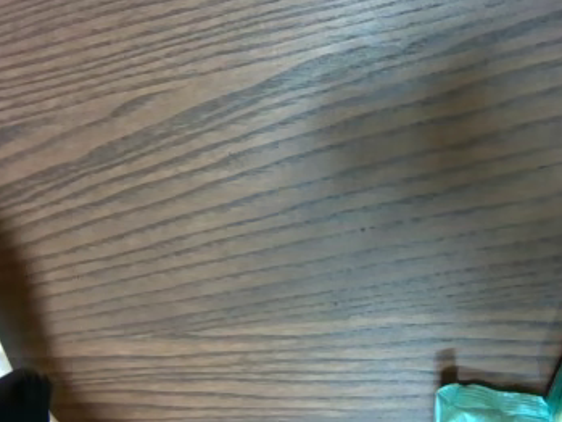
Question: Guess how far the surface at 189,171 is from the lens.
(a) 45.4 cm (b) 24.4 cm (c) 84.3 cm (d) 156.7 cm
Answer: b

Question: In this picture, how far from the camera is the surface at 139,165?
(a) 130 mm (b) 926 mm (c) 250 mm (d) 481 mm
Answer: c

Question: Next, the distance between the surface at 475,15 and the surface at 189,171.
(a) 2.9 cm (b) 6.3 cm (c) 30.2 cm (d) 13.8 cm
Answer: d

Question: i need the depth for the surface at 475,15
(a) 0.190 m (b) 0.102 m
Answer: a

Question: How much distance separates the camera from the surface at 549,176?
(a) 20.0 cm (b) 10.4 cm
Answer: a

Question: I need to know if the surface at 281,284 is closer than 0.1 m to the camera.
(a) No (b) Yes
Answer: a

